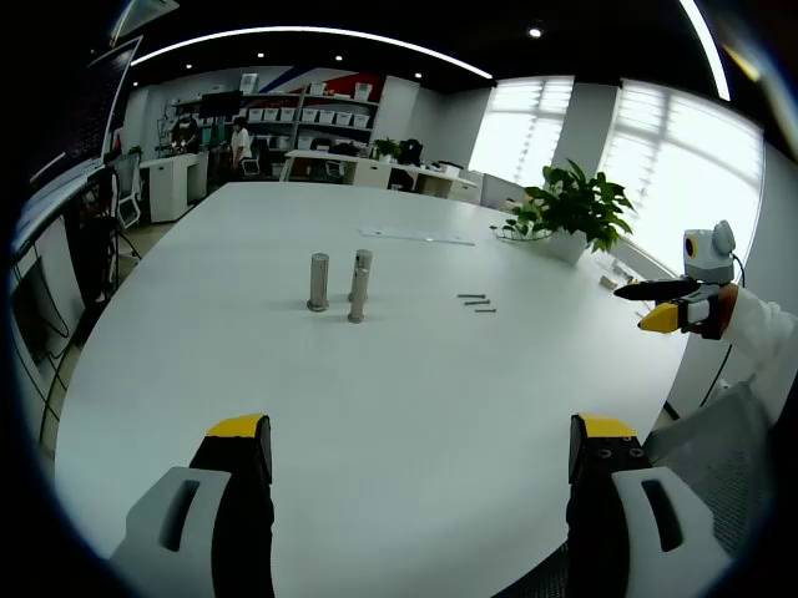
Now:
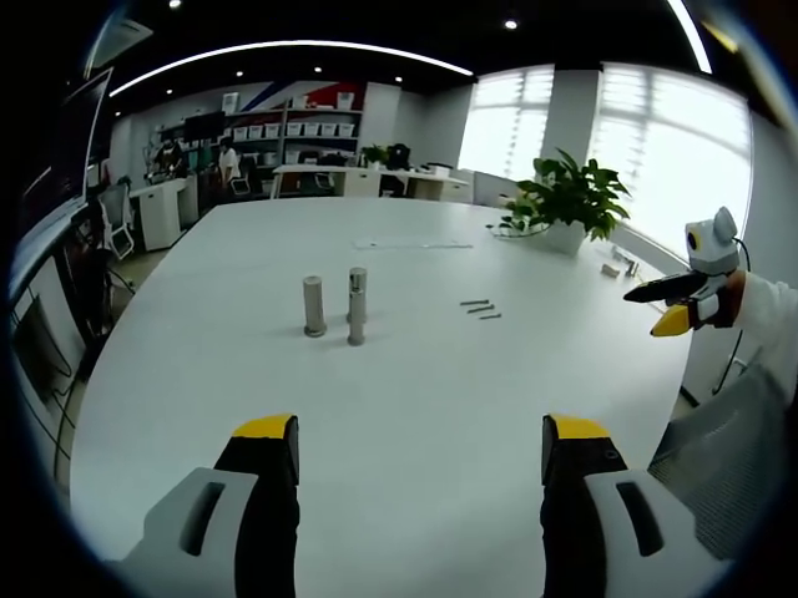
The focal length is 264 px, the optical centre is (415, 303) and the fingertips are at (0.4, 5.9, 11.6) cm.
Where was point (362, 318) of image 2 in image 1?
[363, 297]
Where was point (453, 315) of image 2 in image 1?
[451, 307]
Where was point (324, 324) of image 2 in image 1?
[327, 301]
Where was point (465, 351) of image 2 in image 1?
[460, 341]
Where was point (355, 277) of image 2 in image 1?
[361, 258]
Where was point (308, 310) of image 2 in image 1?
[313, 285]
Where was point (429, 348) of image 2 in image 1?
[426, 333]
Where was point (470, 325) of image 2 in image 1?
[467, 318]
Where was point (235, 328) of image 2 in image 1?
[240, 303]
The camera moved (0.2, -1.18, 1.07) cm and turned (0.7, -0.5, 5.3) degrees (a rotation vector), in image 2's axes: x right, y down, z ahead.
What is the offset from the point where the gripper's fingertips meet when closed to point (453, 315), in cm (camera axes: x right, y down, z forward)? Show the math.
In image 1: (451, 307)
Lens distortion: small
Without the rotation = (451, 307) rotated by (-0.7, 0.5, -5.3) degrees = (454, 307)
Disparity in y = 307 − 315 = -8 px, too small to triangulate
Depth ≈ 35.7 cm
Right of the camera = (x − centre x) × depth / focal length = (453 − 415) × 35.7 / 264 = 5.1 cm
Down from the camera = (y − centre y) × depth / focal length = (315 − 303) × 35.7 / 264 = 1.6 cm
Offset = (right, down, depth) − fingertips = (5.1, 1.6, 35.7) − (0.4, 5.9, 11.6) = (4.7, -4.3, 24.1) cm
Would the fingertips close on that exact spot? no
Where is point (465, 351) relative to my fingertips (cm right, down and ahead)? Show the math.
In image 1: (460, 341)
Lens distortion: too large to triangulate
Depth ≈ 29.4 cm
Right of the camera ≈ 5.8 cm
Down from the camera ≈ 5.5 cm
Offset = (right, down, depth) − fingertips = (5.8, 5.5, 29.4) − (0.4, 5.9, 11.6) = (5.4, -0.4, 17.8) cm
Would the fingertips close on that exact spot? no
